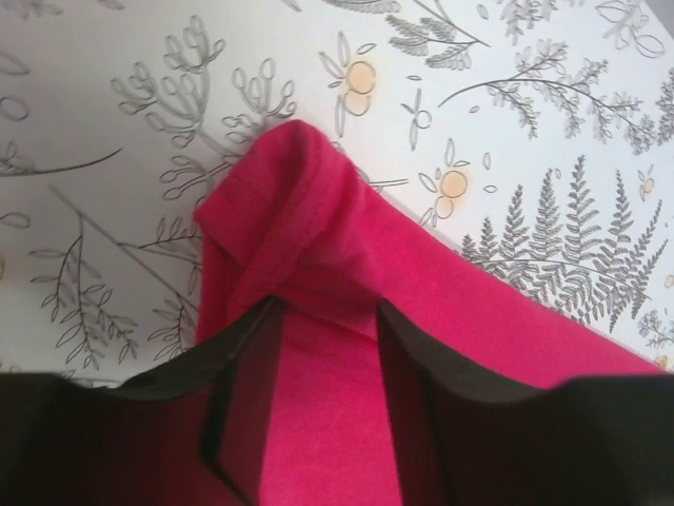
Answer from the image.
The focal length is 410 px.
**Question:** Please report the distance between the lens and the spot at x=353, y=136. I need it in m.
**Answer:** 0.146 m.

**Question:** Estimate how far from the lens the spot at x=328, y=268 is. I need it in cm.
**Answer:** Roughly 14.5 cm.

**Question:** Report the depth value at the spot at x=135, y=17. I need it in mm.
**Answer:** About 112 mm from the camera.

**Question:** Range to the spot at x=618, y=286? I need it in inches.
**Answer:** Its depth is about 9.0 in.

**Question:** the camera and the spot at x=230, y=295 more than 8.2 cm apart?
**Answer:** Yes.

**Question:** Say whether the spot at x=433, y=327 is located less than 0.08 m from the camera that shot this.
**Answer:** No.

